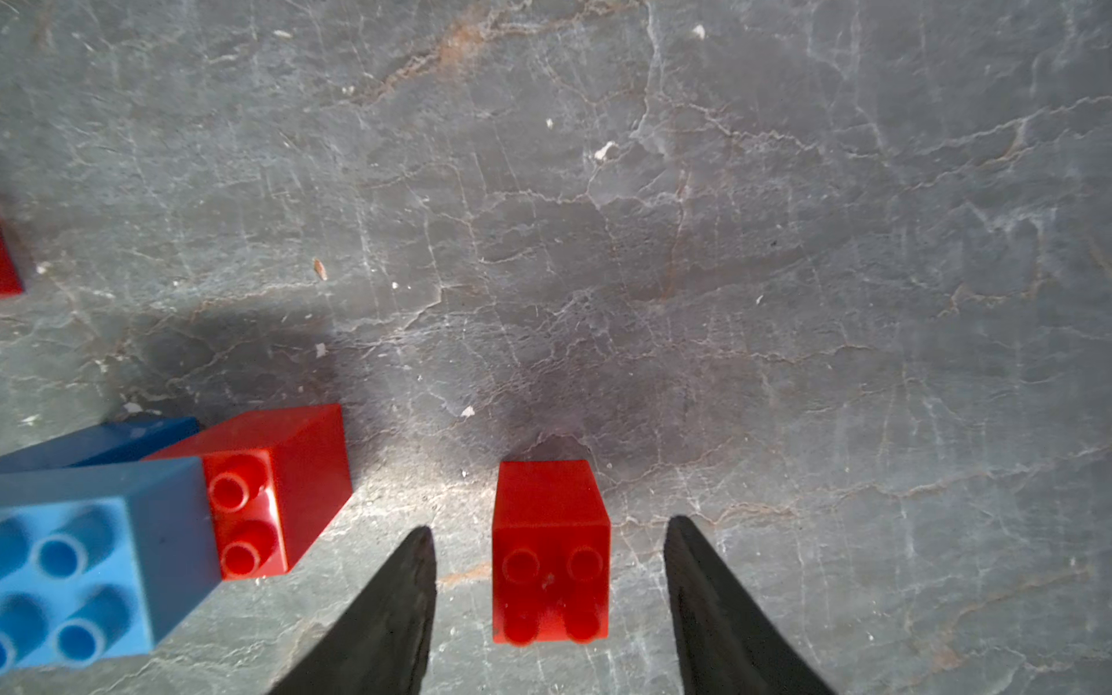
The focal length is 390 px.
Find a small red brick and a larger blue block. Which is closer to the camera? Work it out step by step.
Small red brick: at (551, 542), depth ≈ 9.8 cm
Larger blue block: at (90, 559), depth ≈ 7.4 cm
Compare the depths: 7.4 < 9.8
Closer: larger blue block
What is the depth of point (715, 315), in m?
0.14
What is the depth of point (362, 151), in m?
0.13
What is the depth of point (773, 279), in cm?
13.9
